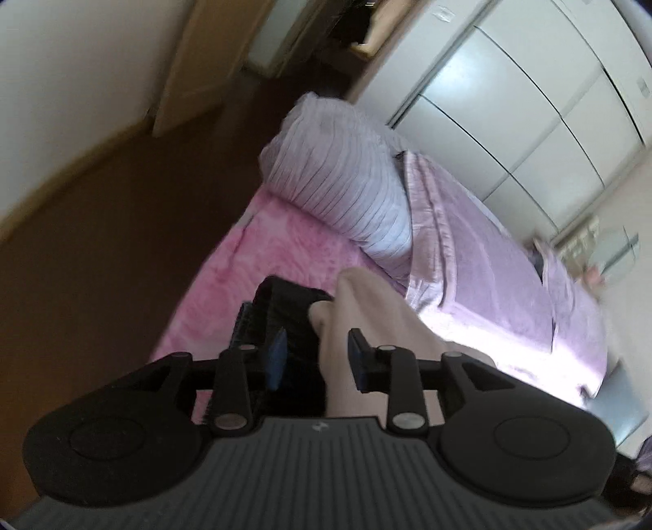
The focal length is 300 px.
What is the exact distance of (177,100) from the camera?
3.989 feet

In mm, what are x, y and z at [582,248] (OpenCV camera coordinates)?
(2108, -160, 1789)

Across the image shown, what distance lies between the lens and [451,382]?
82 mm

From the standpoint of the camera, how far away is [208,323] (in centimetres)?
36.6

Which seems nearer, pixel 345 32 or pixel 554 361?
pixel 554 361

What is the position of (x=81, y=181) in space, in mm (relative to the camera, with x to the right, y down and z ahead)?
(-954, -346, 898)

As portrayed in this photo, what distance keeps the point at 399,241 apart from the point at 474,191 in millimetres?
1784

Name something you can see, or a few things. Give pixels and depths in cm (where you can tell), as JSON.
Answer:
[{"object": "plump lilac striped pillow", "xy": [338, 179], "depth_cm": 53.8}, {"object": "pale beige soft-fabric garment", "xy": [380, 318]}, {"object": "bed stand white wardrobe doors", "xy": [529, 102], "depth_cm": 144.4}, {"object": "fluffy pink blanket", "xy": [261, 261], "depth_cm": 47.3}, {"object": "smooth lavender quilt", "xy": [489, 261], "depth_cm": 63.7}]

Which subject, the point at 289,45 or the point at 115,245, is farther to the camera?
the point at 289,45

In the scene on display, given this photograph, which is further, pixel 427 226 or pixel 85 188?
pixel 85 188

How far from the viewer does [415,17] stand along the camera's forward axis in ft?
4.177

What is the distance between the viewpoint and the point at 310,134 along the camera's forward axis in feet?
1.742

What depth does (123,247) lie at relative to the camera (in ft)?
2.895

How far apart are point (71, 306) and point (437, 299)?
96.8 centimetres

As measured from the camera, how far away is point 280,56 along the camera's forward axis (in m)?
2.340

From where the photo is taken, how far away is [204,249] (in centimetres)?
106.1

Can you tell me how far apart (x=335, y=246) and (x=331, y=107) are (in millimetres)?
444

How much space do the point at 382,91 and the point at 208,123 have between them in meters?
1.071
